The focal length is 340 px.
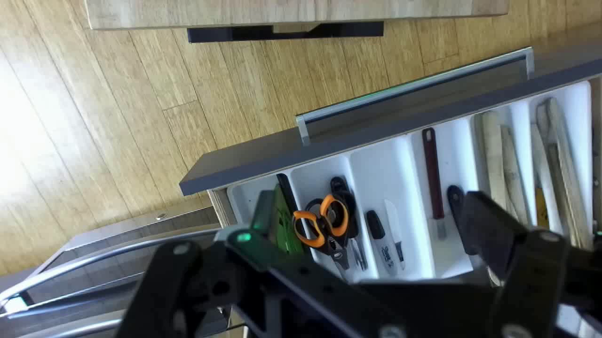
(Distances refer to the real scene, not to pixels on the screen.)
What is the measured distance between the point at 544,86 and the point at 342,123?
26.0cm

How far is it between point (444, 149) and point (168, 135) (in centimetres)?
105.7

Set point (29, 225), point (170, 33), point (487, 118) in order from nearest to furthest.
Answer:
point (487, 118) < point (170, 33) < point (29, 225)

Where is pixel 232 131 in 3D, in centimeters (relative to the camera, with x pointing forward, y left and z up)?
(131.5, 27.1, 15.1)

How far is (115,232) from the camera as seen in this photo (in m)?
1.320

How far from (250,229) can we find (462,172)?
0.519 meters

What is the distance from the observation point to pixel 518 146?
0.543 meters

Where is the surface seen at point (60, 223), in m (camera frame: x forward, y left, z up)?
(1.375, 0.966, -0.209)

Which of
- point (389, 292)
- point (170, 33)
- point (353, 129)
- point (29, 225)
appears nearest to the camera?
point (389, 292)

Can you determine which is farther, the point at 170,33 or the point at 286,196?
the point at 170,33

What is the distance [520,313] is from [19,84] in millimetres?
1591

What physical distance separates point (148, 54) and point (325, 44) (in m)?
0.627

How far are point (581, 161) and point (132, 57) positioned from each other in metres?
1.299

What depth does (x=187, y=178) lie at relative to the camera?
464 millimetres

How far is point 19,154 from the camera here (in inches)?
50.91

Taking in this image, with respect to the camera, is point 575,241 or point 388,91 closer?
point 388,91

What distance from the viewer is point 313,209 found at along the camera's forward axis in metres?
0.561

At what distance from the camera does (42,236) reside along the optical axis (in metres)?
1.385

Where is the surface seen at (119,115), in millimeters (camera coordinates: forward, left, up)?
(1275, 679, 204)

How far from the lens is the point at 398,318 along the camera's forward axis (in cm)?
7.4

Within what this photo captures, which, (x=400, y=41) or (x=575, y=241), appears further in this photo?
(x=400, y=41)

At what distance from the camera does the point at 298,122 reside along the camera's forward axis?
1.586 feet

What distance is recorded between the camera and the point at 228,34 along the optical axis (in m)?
0.556
